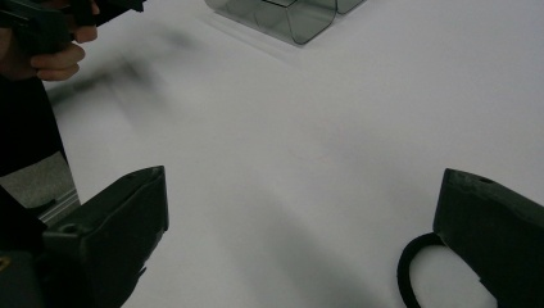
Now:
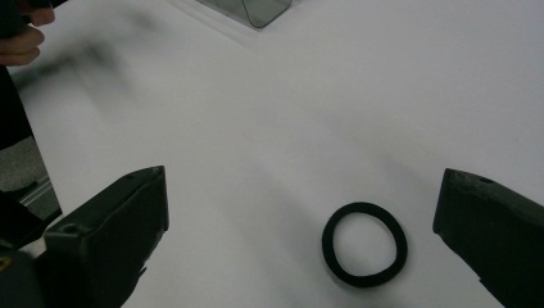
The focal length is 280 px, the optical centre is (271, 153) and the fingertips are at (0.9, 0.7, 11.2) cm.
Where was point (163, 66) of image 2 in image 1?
[200, 82]
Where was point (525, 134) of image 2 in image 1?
out of view
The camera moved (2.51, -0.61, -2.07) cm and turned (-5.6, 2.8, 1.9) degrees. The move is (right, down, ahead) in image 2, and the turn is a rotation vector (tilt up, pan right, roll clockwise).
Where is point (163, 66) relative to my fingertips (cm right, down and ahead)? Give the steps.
Match in image 1: (200, 82)
Lens distortion: small
Corrected for the turn = (200, 82) rotated by (5.6, -2.8, -1.9) degrees = (180, 54)
Disparity in x = 180 - 163 = 17 px
Pixels from centre = 180 - 271 = -91 px
Depth = (focal length × move right - pixels from centre × move ahead) / disparity = (280 × 2.51 - (-91) × (-2.07)) / 17 = (702.8 - 188.37) / 17 = 514.43 / 17 = 30.3 cm
Right of the camera ≈ -11.8 cm
Down from the camera ≈ -9.6 cm
From the fingertips = (right, down, depth) - fingertips = (-11.8, -9.6, 30.3) - (0.9, 0.7, 11.2) = (-12.7, -10.3, 19.1) cm
If I closed now, would that point be between the fingertips? no
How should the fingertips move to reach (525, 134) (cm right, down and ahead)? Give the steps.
Match in image 1: out of view, so can't triangulate
Depth by eye ≈ 16.6 cm
Right of the camera ≈ 15.2 cm
Down from the camera ≈ -1.2 cm
From the fingertips = (right, down, depth) - fingertips = (15.2, -1.2, 16.6) - (0.9, 0.7, 11.2) = (14.3, -1.9, 5.4) cm
If I closed now, would that point be between the fingertips? no
